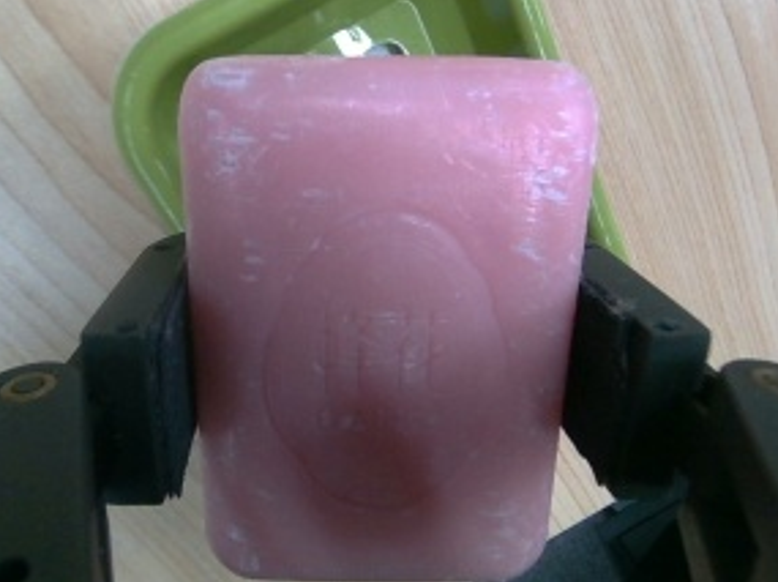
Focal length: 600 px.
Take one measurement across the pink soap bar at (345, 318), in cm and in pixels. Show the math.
Real size ≈ 5.2 cm
Edge pixels: (192, 318), (571, 318)
Size in pixels = 571 - 192 = 379 px
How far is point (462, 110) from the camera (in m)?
0.07
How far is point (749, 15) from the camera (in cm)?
16.1
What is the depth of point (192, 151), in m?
0.07
